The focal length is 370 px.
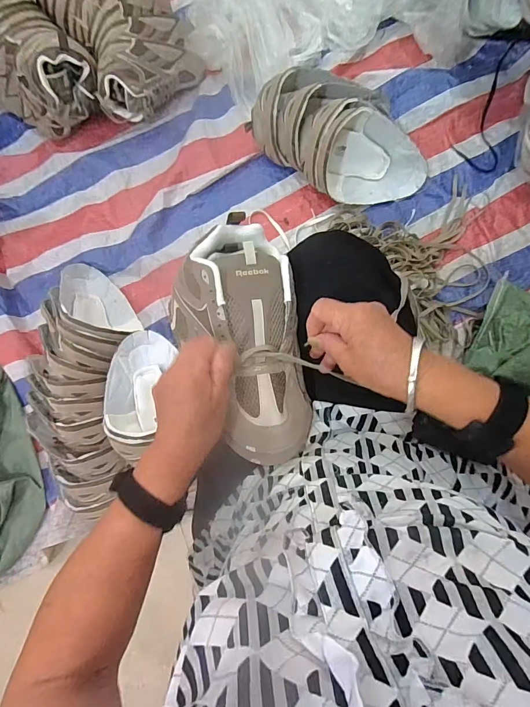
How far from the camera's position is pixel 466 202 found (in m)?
0.784

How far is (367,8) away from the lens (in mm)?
770

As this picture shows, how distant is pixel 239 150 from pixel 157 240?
0.940 feet

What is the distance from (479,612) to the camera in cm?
19.7

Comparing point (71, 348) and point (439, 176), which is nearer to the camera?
point (71, 348)

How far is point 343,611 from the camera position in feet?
0.695

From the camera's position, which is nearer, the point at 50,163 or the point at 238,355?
the point at 238,355

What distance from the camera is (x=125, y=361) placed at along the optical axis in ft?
2.452

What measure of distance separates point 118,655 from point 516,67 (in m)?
1.159

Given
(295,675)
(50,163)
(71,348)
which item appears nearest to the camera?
(295,675)

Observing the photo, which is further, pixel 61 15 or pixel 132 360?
pixel 61 15

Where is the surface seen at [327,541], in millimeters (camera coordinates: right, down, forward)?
(40, 121, 240)

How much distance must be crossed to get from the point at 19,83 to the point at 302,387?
930 millimetres

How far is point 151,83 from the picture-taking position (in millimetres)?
805

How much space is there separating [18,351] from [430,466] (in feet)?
2.916

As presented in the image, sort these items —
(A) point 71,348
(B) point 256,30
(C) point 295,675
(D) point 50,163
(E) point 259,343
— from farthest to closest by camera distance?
(D) point 50,163, (B) point 256,30, (A) point 71,348, (E) point 259,343, (C) point 295,675

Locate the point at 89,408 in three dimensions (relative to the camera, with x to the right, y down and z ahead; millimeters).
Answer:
(-334, 104, 713)

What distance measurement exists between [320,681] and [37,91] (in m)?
1.069

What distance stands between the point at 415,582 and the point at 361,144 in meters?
0.798

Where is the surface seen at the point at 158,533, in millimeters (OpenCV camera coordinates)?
(-92, 156, 326)

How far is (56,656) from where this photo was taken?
27.0 centimetres

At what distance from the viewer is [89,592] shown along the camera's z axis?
0.289m

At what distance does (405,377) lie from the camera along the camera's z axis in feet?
0.997
